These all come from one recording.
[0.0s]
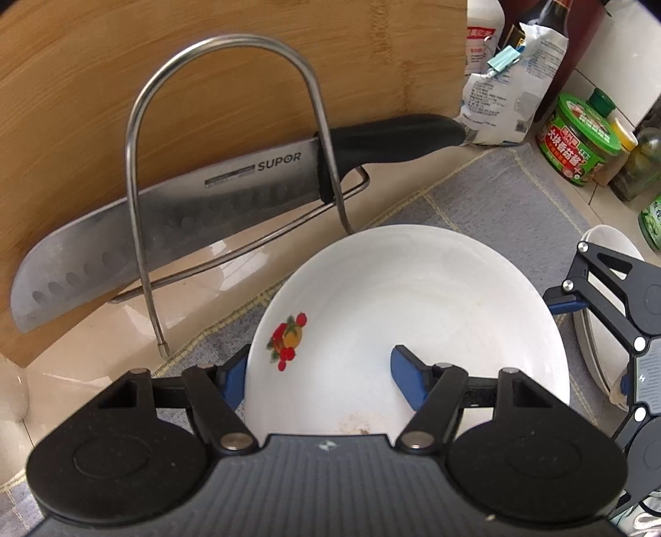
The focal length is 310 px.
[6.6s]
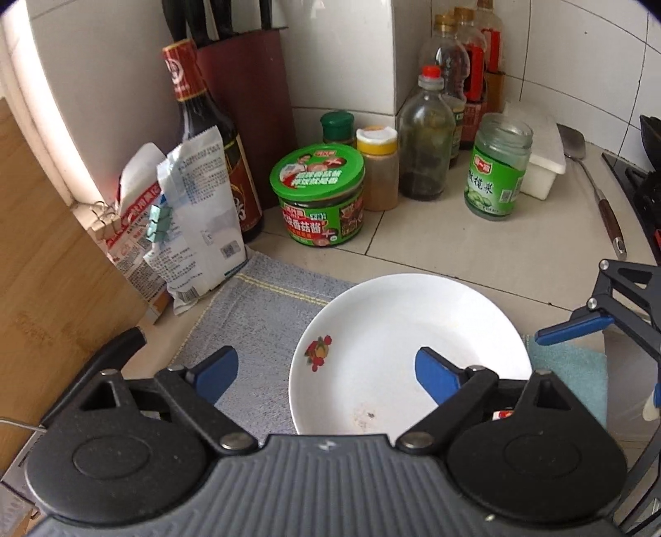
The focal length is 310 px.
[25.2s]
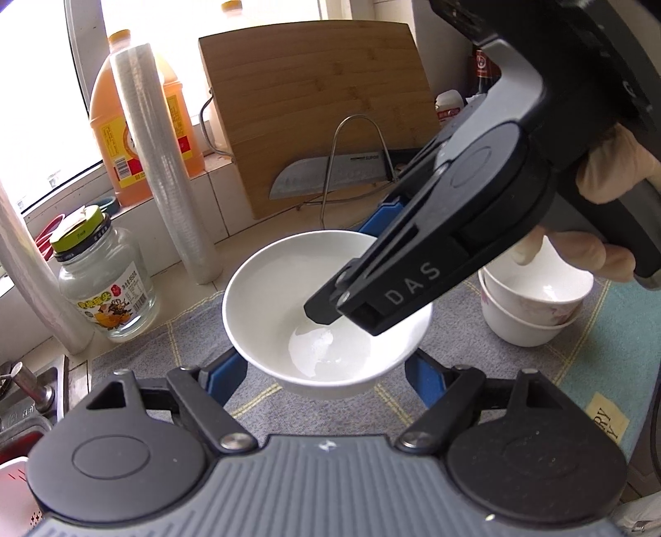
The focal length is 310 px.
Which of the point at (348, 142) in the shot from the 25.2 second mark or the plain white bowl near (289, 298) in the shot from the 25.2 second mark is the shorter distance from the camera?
The plain white bowl near (289, 298) in the shot from the 25.2 second mark
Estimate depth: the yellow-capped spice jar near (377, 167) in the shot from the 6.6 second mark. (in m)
0.335 m
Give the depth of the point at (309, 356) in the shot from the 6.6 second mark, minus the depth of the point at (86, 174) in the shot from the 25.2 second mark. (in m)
-0.141 m
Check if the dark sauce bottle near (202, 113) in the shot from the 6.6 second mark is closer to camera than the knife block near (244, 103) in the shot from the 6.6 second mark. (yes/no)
Yes
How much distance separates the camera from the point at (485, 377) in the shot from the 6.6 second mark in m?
0.088 m
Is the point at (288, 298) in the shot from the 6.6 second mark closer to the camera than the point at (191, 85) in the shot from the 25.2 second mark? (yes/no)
Yes
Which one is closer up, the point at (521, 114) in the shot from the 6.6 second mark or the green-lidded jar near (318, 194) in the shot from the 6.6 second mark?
The green-lidded jar near (318, 194) in the shot from the 6.6 second mark
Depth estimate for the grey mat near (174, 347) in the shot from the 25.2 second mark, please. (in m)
0.297 m
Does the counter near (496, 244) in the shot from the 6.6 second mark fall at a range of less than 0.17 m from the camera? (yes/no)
No
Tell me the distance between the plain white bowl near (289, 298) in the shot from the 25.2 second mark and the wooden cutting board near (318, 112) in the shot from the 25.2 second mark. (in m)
0.283 m
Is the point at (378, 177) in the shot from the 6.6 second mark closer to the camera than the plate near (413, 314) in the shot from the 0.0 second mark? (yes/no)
No
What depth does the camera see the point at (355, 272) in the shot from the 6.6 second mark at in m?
0.324 m
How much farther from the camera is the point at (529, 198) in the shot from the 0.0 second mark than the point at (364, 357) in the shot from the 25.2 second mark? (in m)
0.082 m
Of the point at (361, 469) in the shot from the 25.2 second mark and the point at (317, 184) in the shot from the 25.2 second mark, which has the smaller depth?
The point at (361, 469) in the shot from the 25.2 second mark
